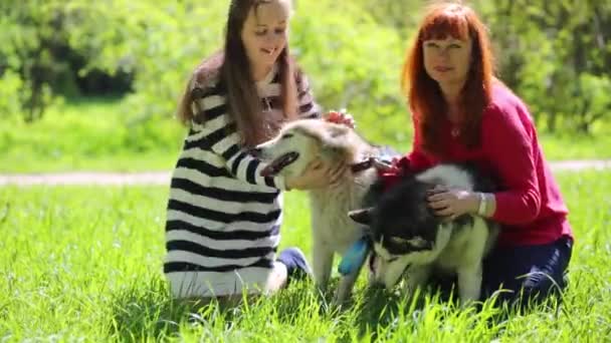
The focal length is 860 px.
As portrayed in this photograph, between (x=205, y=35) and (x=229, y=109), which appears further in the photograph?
(x=205, y=35)

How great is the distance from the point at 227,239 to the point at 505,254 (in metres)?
1.49

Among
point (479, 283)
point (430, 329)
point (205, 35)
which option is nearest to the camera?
point (430, 329)

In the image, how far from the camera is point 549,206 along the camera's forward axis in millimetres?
4578

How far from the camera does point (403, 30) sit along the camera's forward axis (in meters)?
16.9

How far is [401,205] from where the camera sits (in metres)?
3.95

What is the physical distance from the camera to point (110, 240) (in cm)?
593

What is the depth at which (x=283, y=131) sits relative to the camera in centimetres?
432

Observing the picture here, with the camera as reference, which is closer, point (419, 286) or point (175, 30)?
point (419, 286)

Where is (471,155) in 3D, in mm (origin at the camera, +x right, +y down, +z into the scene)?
(859, -80, 4426)

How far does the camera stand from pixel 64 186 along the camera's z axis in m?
10.6

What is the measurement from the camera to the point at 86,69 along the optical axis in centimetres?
1816

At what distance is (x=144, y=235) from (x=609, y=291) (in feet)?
10.9

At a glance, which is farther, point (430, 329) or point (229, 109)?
point (229, 109)

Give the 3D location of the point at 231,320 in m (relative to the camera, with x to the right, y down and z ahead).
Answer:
(-0.35, 0.70, 4.04)

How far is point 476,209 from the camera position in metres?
4.05

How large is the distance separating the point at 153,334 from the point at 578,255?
291 centimetres

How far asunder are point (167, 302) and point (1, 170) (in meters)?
9.16

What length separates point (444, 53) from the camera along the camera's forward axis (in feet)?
14.1

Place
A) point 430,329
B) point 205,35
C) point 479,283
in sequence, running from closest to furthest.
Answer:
point 430,329, point 479,283, point 205,35

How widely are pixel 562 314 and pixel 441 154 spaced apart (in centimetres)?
103

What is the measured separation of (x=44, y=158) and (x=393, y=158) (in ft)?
35.7

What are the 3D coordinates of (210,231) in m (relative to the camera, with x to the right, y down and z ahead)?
(-0.51, 0.32, 4.61)
